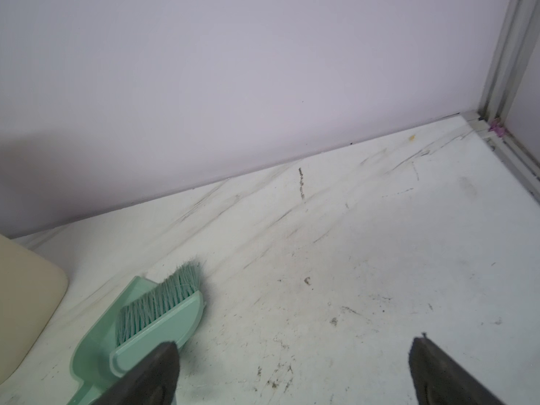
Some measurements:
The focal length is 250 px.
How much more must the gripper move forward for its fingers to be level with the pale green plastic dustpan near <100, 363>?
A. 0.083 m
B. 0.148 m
B
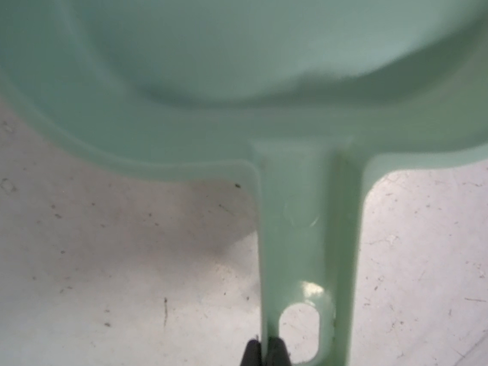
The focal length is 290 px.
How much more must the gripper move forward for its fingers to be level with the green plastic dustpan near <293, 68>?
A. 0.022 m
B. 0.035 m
B
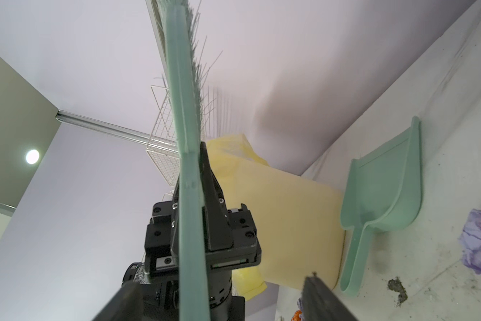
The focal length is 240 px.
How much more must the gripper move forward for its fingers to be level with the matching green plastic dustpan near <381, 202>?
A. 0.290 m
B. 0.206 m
B
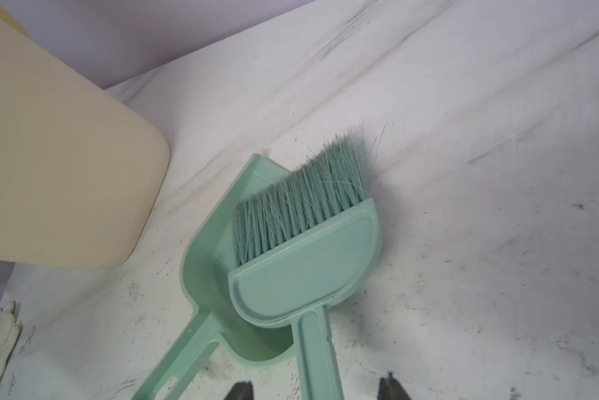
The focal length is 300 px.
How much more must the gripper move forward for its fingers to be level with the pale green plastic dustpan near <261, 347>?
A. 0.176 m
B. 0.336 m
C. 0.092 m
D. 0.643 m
C
